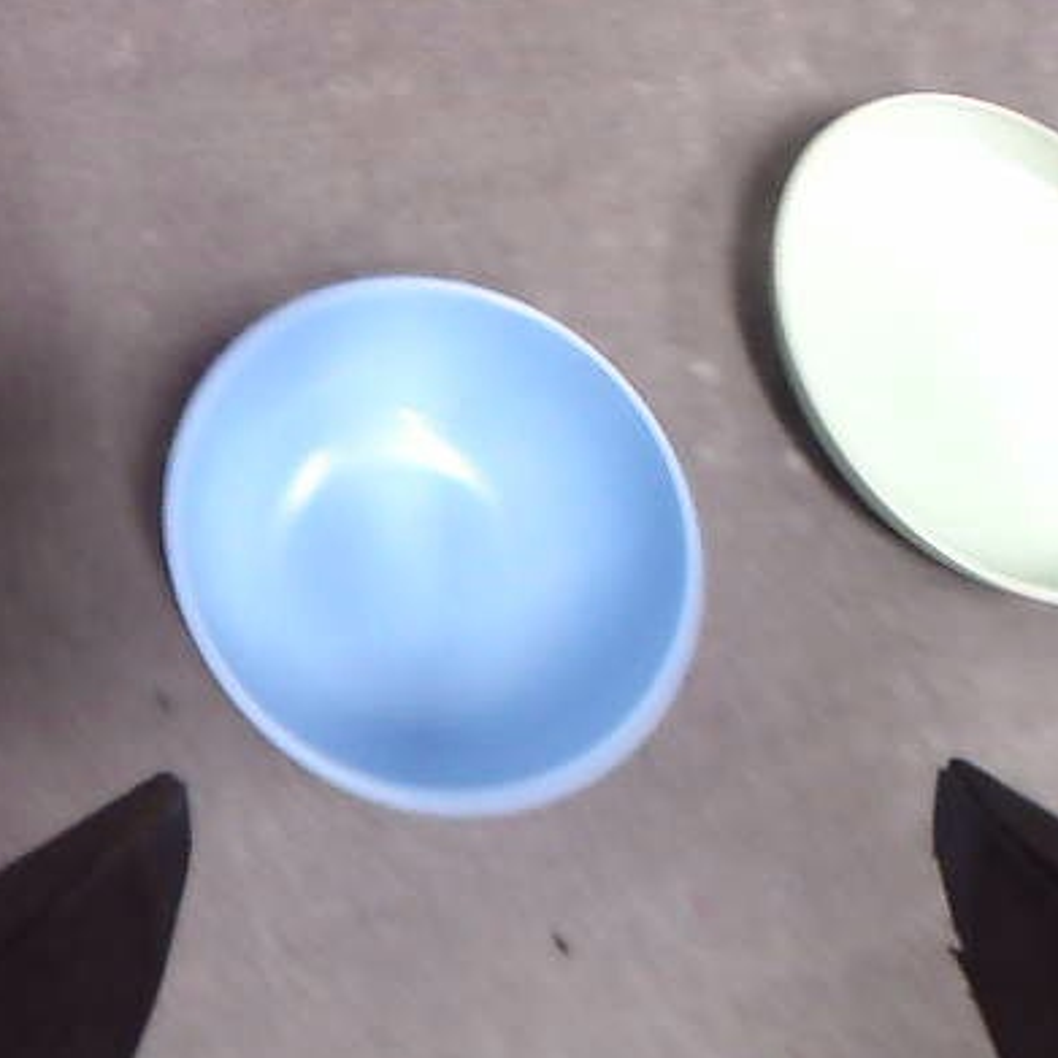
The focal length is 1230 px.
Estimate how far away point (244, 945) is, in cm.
30.8
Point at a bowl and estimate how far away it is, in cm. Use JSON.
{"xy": [434, 542], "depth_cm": 35.1}
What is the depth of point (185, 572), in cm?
28.4
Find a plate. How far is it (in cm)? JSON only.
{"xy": [1007, 345], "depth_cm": 47.0}
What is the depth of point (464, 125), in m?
0.416
